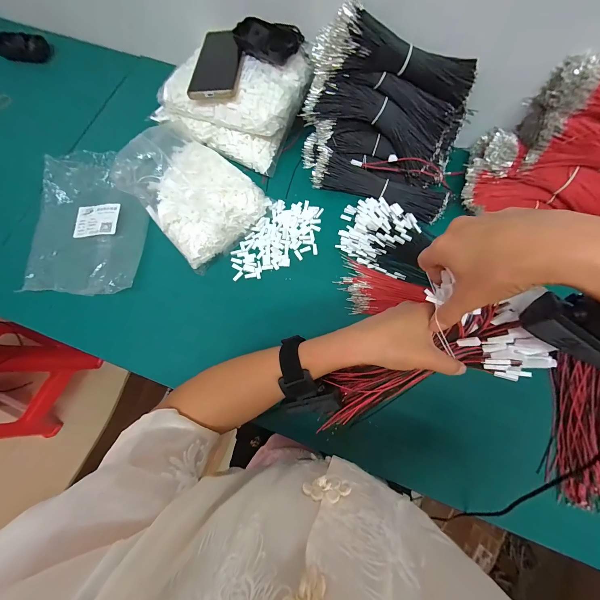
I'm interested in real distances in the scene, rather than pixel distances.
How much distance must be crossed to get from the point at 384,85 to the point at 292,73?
15.6cm

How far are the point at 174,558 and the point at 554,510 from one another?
0.486m

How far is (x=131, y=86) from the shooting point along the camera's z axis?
2.527 feet

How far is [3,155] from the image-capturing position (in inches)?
24.35

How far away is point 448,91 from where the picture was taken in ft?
1.339

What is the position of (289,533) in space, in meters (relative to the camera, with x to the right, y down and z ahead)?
(-0.008, 0.177, 0.203)

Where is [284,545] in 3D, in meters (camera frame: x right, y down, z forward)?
(-0.011, 0.178, 0.195)

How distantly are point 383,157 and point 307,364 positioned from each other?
0.396 m

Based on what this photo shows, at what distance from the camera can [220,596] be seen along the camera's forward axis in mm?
157

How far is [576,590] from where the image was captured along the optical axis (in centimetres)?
74.4

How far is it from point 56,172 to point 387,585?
0.713 meters

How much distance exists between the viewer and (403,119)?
1.415 feet

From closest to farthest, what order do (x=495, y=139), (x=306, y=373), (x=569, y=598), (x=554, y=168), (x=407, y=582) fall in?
(x=407, y=582) < (x=306, y=373) < (x=554, y=168) < (x=495, y=139) < (x=569, y=598)

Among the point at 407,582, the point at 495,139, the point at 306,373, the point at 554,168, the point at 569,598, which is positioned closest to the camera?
the point at 407,582

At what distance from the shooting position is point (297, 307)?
17.67 inches

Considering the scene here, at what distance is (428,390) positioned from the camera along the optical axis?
46.1 cm

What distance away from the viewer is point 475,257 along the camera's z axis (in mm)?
202

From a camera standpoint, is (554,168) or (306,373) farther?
(554,168)

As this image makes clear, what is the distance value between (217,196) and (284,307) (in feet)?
0.707

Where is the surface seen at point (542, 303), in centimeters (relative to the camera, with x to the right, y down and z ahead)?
(18.5, 0.3, 20.5)

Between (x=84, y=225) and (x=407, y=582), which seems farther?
(x=84, y=225)

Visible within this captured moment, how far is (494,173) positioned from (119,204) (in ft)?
2.079

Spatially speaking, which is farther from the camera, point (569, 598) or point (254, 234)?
point (569, 598)
